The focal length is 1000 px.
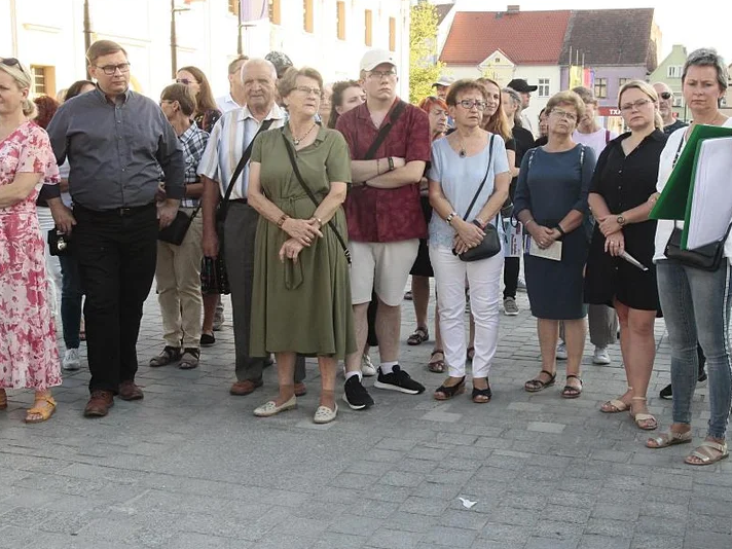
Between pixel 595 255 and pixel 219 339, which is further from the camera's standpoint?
pixel 219 339

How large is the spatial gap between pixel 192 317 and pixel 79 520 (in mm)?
3459

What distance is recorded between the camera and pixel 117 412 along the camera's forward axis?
6.39 meters

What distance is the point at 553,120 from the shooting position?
6793 mm

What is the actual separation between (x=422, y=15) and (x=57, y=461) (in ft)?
188

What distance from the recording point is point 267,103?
6.94 meters

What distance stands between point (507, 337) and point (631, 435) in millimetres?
3080

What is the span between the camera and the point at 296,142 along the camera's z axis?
6.27 metres

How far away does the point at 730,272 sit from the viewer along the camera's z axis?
5607mm

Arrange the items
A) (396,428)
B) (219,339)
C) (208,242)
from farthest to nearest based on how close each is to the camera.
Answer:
(219,339) → (208,242) → (396,428)

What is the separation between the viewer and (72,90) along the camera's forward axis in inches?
321

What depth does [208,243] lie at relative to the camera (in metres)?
7.20

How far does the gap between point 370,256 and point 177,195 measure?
1.49m

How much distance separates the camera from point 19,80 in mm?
6055

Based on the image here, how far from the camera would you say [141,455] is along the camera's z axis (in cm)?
547

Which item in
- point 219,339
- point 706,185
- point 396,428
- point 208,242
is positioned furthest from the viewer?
point 219,339

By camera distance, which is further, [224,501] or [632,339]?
[632,339]

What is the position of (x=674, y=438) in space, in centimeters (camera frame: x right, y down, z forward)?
(174, 93, 561)

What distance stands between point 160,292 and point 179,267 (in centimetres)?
26

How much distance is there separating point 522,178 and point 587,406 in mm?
1661

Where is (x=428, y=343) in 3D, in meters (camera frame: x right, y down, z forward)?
(0.53, 0.60, 8.60)

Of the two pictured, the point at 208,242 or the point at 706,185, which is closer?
the point at 706,185

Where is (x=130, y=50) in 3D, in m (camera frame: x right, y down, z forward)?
(-6.76, -6.40, 29.18)
